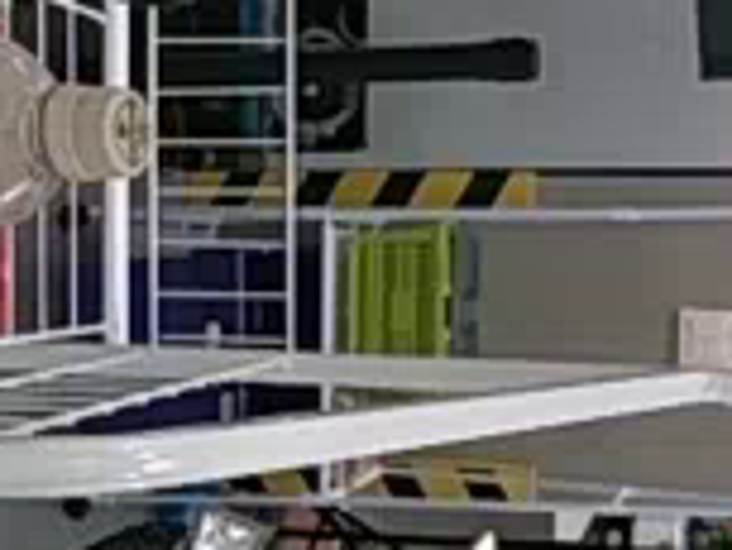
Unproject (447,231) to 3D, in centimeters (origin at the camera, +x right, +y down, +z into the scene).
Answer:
(15.6, -8.0, 193.4)

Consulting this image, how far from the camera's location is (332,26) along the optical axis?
236.3 cm

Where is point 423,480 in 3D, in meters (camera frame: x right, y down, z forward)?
(0.129, 0.433, 2.225)

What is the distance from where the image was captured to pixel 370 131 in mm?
2307

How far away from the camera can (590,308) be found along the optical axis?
2134mm

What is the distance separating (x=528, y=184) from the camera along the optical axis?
215.7 centimetres

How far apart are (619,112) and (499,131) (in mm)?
258

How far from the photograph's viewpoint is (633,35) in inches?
82.49

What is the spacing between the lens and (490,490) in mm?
2182

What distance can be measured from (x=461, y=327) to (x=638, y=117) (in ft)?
1.91

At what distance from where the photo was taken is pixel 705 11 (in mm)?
1406

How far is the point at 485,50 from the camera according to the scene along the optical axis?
67.22 inches

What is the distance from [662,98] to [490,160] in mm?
388

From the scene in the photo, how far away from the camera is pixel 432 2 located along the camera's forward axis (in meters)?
2.25

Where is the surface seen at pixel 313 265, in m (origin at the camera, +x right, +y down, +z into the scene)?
(-0.090, -0.019, 2.082)
